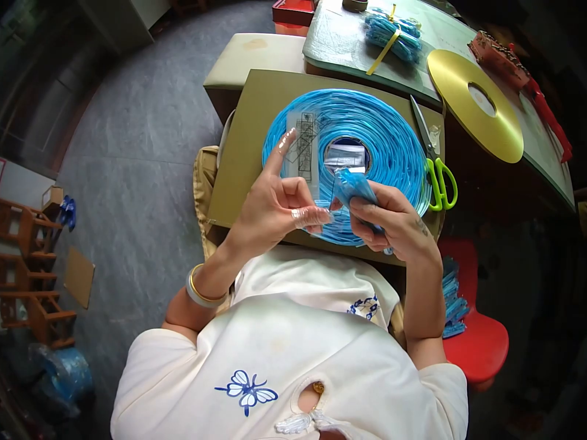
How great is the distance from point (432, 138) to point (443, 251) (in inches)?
30.15

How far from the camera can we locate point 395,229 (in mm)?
206

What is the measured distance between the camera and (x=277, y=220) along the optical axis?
0.701ft

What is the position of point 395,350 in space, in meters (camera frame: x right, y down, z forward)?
(0.120, 0.148, 0.207)

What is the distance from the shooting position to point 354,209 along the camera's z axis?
0.736 feet

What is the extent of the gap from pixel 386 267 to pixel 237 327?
1.015 feet

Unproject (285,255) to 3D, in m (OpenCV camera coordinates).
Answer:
(-0.014, 0.062, 0.394)

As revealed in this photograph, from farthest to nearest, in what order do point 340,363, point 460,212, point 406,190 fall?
point 460,212, point 406,190, point 340,363

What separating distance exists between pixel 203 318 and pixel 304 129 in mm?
338

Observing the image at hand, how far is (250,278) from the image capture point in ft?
1.220

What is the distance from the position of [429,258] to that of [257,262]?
0.275 metres

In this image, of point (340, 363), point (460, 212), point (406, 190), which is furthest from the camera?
point (460, 212)

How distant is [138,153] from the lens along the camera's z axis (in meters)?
1.059

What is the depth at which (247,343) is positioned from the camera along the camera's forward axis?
19.4 centimetres

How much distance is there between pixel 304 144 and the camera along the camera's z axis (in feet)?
1.195

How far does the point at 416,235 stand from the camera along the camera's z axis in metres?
0.200

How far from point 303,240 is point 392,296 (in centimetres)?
20.0

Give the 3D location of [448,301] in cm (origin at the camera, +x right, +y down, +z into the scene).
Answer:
(45.1, 22.6, 50.3)

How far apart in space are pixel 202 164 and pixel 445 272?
718 mm

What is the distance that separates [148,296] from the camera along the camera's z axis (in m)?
0.894

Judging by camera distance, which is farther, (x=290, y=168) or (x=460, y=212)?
(x=460, y=212)
